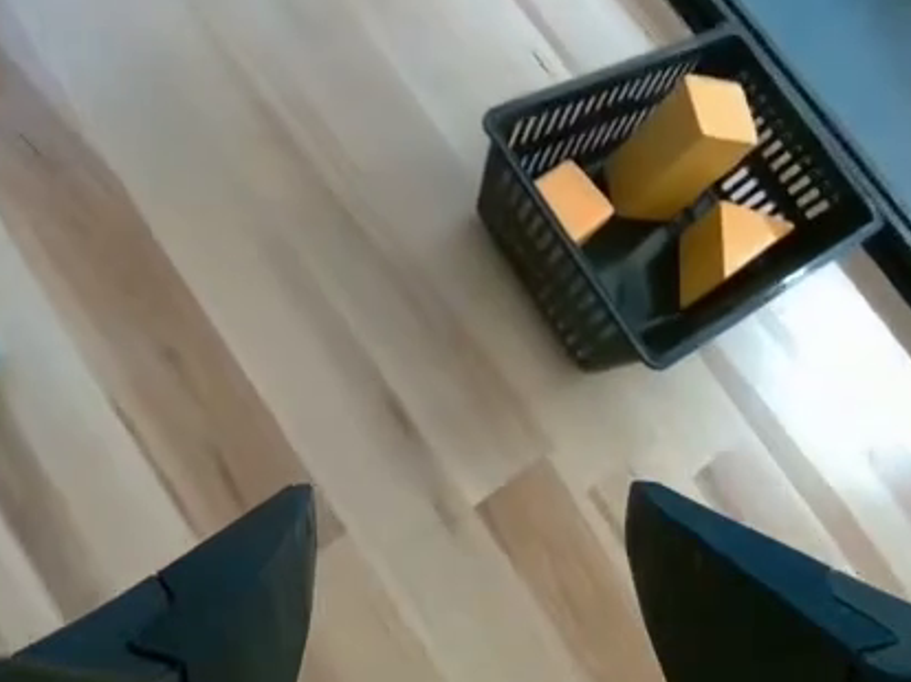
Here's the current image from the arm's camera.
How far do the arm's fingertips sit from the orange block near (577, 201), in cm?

20.8 cm, roughly.

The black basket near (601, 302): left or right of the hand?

My answer: right.

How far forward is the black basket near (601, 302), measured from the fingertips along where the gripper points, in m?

Roughly 0.159 m ahead of the tips.

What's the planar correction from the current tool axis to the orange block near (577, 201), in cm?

The gripper should go 5.5 cm right and 2.7 cm up.

